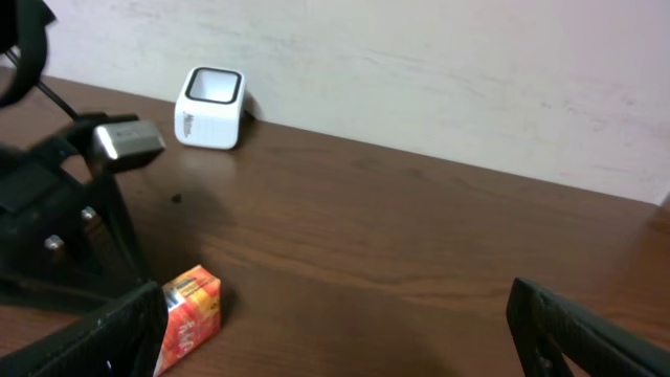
The real-world distance between the surface at [398, 254] and the surface at [414, 308] is approximately 6.9 centimetres.
Looking through the camera, the surface at [219, 89] is about 50.1 centimetres away.
Of the surface at [192, 140] and the surface at [218, 59], the camera is farther from the surface at [218, 59].
Comparing the surface at [414, 308] and the surface at [398, 254], the more distant object is the surface at [398, 254].
The depth at the surface at [535, 327] is 8.4 centimetres.
From where the picture was taken, the surface at [553, 345] is about 7.9 centimetres away.
